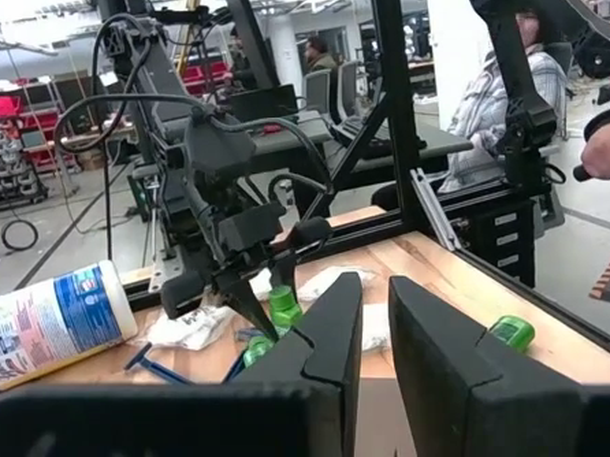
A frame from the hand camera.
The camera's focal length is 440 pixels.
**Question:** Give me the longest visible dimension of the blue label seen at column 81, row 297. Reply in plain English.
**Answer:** 3.7in end to end.

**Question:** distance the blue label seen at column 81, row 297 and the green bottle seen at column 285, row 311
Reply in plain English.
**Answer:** 10.6in

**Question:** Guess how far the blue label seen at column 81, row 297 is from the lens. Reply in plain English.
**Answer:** Close to 20.6in.

